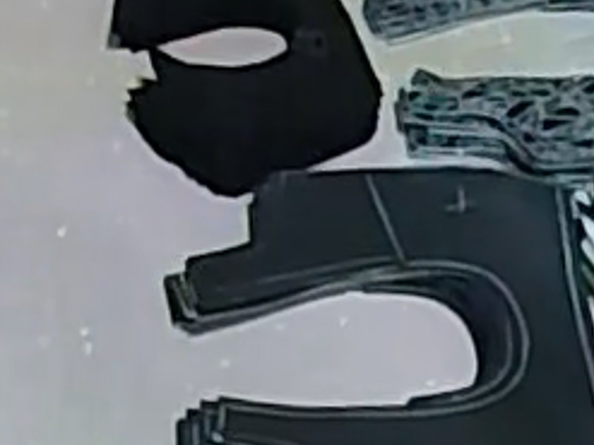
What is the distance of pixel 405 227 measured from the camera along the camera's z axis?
67.9 centimetres

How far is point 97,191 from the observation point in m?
0.702

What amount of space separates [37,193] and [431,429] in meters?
0.230

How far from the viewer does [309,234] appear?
2.215 feet

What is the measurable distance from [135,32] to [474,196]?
206 mm

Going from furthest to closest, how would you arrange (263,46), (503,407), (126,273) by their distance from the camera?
(263,46)
(126,273)
(503,407)

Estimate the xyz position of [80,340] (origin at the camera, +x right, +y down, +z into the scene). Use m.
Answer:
(-0.101, 0.055, 0.648)

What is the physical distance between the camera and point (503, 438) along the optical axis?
60.1 cm

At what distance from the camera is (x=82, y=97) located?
731mm

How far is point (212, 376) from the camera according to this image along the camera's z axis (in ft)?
2.110

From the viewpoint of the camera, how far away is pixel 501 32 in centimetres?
78.7

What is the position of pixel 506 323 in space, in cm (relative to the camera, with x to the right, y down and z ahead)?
(9.7, 4.7, 66.1)

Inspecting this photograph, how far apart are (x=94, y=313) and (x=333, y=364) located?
11.4 cm

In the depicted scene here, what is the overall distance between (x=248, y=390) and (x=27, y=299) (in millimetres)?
114

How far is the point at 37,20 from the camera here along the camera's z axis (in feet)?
2.470

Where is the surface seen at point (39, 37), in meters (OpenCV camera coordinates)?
(-0.140, -0.101, 0.749)

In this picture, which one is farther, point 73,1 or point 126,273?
point 73,1

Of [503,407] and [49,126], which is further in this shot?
[49,126]

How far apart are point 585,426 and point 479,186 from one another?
0.142 m

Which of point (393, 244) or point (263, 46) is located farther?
point (263, 46)

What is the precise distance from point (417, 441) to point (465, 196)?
132 mm

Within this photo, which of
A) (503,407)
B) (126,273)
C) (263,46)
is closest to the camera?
(503,407)

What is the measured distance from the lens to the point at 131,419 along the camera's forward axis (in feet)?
2.063
